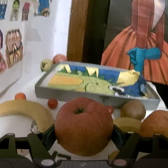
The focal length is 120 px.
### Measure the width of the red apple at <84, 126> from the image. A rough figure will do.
The red apple at <84, 126>: about 6 centimetres.

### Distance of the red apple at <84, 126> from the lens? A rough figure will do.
About 11 centimetres from the camera.

